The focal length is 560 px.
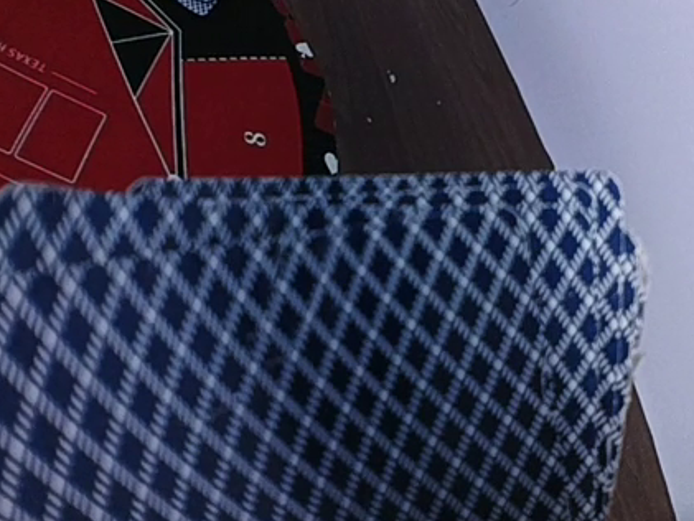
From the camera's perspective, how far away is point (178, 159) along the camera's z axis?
0.980 ft

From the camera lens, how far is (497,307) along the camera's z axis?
5.5 cm

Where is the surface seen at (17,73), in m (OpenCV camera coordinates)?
(-0.181, -0.097, 0.257)

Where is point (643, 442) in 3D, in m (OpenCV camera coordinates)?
(0.274, 0.176, 0.455)

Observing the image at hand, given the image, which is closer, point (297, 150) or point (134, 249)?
point (134, 249)

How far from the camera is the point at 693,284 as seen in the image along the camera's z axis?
0.43 metres

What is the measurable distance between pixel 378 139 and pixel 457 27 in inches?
7.86

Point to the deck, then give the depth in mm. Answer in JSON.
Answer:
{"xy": [297, 408], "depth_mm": 50}

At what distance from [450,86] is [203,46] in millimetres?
227

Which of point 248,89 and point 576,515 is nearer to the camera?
point 576,515

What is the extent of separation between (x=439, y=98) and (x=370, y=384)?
1.410 ft

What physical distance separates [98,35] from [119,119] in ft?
0.19

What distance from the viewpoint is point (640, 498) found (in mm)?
427

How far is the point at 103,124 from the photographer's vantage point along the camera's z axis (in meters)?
0.28

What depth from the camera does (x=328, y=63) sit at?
38.9 cm

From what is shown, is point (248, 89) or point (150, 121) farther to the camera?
point (248, 89)

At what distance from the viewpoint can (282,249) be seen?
49 mm

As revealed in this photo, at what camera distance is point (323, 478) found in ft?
0.17
